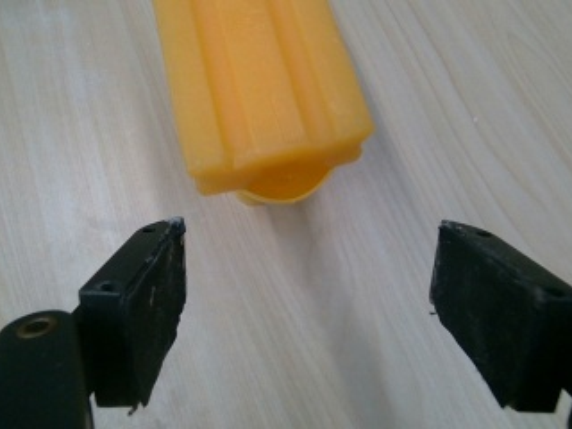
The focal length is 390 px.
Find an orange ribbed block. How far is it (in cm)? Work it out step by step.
Pixel: (272, 118)
Edge pixels: (173, 110), (356, 76)
Size in the image = √((356 − 173)² + (110 − 76)²) = 186 px
Physical size ≈ 7.1 cm
Distance from the camera = focal length × physical size / size in the image = 390 × 7.1 / 186 = 14.9 cm
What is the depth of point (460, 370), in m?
0.197
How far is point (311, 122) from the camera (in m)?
0.144
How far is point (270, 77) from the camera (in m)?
0.148
